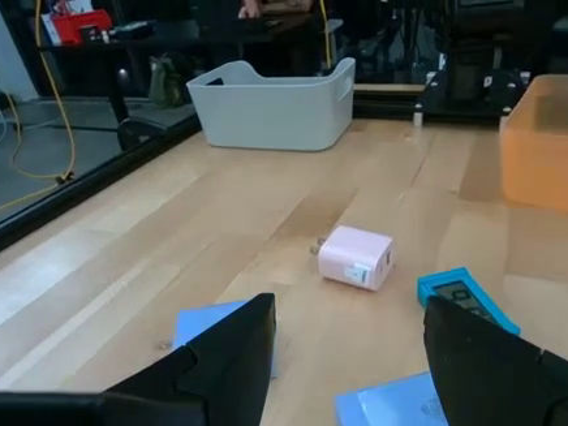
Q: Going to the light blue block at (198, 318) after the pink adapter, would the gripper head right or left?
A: left
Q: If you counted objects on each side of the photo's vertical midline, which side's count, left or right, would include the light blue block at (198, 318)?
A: left
